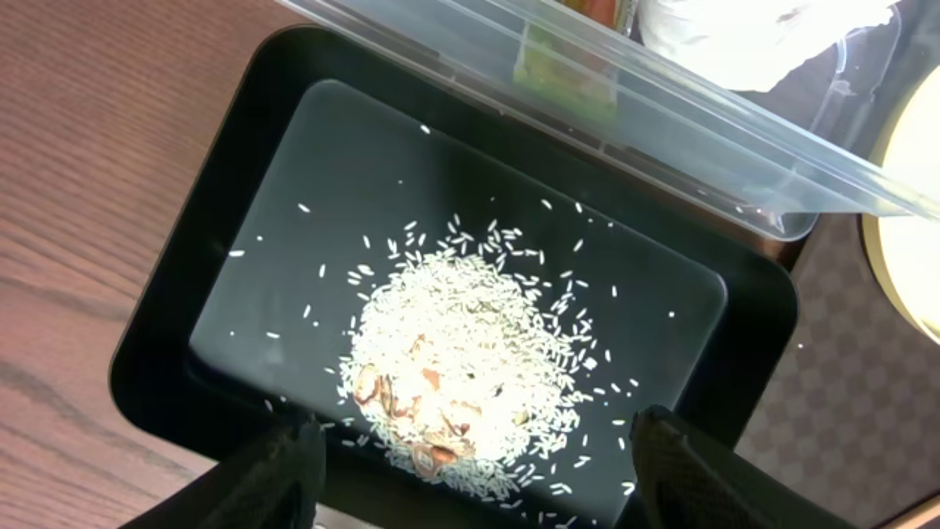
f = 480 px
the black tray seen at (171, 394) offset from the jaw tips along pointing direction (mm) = 103
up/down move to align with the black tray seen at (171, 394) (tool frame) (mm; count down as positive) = 81
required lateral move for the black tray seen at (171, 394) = left
